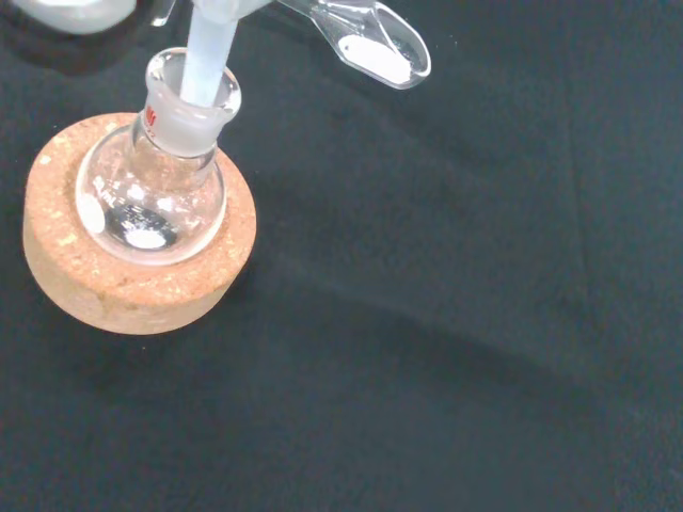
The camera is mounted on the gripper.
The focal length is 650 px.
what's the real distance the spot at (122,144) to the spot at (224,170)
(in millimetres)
roughly 47 millimetres
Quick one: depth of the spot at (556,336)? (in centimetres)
It's about 33.3 centimetres away.
